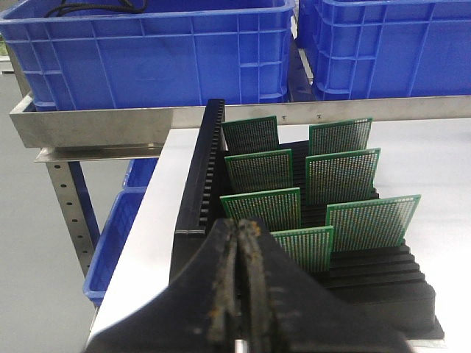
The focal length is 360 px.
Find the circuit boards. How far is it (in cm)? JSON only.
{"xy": [342, 173], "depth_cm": 32.1}
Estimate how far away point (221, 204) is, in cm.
29.1
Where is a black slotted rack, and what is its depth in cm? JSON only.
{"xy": [202, 177], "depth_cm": 28.3}
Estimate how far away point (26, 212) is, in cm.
156.1
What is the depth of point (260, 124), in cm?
39.2
